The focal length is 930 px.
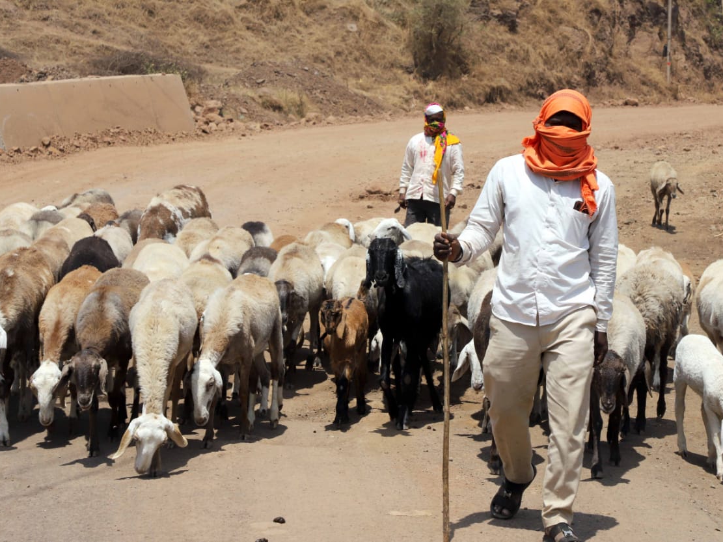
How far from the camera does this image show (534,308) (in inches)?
195

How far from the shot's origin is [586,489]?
22.0 feet

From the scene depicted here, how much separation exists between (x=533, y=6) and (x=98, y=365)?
105 feet

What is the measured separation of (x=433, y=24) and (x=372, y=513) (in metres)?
28.5

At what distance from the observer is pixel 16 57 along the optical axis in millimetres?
25999

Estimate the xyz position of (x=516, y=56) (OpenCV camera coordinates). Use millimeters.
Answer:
(5623, -7795, 33798)

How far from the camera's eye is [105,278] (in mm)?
9218

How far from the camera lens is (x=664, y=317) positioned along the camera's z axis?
362 inches

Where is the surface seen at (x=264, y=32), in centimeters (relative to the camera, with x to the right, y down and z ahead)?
(-332, -817, 3211)

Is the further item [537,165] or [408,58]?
[408,58]

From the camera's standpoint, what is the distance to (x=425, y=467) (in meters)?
7.22

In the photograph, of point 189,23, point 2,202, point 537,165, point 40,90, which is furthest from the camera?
point 189,23

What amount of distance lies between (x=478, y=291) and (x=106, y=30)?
969 inches

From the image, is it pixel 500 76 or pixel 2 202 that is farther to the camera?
pixel 500 76

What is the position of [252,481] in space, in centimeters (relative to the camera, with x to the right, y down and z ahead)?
(-80, 155, 687)

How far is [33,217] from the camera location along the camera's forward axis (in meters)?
13.2

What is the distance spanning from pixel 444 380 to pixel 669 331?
469 cm

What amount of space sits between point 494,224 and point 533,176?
0.36 meters

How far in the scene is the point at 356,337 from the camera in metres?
8.74

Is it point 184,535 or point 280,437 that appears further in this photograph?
point 280,437

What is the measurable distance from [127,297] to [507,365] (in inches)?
186

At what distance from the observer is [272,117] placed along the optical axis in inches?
1025

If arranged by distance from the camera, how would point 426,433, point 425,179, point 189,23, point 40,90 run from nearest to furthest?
point 426,433 → point 425,179 → point 40,90 → point 189,23
